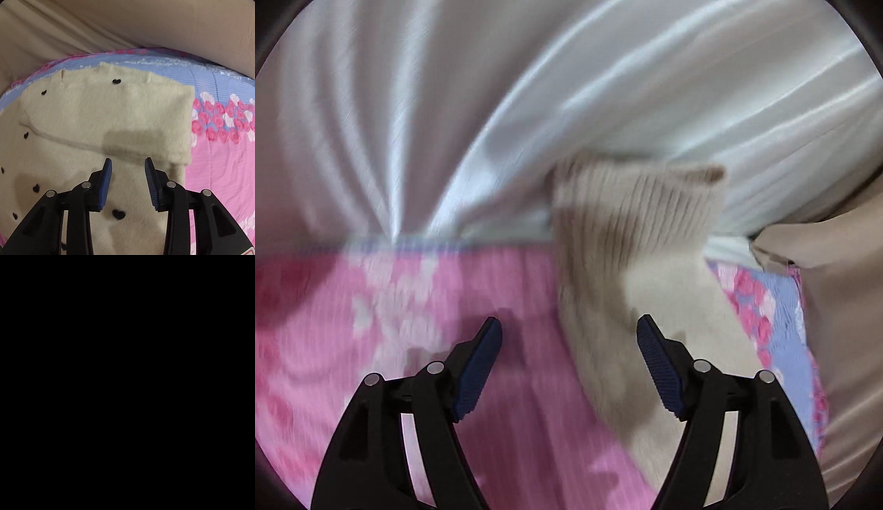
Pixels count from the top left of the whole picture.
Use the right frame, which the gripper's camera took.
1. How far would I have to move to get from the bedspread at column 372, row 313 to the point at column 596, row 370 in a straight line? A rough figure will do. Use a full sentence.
The segment joining the bedspread at column 372, row 313 and the point at column 596, row 370 has a length of 11 centimeters.
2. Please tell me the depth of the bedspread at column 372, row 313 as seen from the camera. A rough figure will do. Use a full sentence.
The bedspread at column 372, row 313 appears at a camera distance of 8 centimeters.
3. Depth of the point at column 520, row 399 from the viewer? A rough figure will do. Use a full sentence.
The distance between the lens and the point at column 520, row 399 is 9 centimeters.
